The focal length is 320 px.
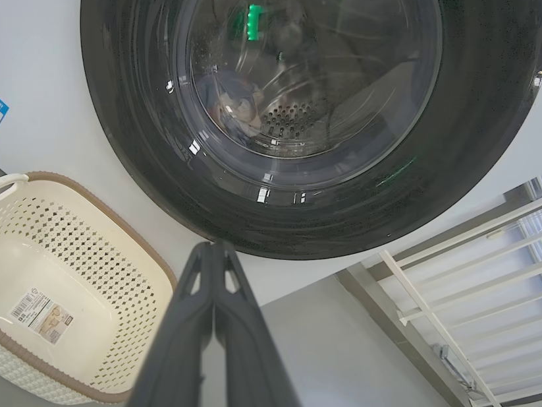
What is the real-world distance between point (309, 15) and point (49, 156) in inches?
15.46

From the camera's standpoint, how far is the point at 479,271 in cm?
153.4

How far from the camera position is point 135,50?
317 mm

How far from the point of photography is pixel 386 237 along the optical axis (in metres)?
0.42

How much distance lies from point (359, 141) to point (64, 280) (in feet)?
1.56

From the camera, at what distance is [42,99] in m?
0.37

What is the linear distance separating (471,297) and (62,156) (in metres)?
1.74

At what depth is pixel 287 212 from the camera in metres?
0.42

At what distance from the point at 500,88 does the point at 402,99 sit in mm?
86

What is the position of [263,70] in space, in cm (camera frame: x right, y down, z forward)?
(-0.9, -15.9, 38.4)

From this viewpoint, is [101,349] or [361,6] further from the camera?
[101,349]

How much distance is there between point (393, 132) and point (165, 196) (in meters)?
0.29

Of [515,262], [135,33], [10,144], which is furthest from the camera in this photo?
[515,262]

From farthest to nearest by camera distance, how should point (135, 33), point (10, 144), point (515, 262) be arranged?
1. point (515, 262)
2. point (10, 144)
3. point (135, 33)

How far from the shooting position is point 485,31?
1.016ft

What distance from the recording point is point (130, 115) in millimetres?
347

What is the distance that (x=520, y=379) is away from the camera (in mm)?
1647

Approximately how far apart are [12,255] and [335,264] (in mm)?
481

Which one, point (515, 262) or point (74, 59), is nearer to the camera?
point (74, 59)

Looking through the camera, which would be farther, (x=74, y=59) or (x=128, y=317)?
(x=128, y=317)

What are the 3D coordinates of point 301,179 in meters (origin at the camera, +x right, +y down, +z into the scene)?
(0.038, -0.030, 0.427)

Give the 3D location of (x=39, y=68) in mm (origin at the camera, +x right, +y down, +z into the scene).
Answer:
(-284, -167, 348)

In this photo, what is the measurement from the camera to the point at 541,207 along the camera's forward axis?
1351 millimetres
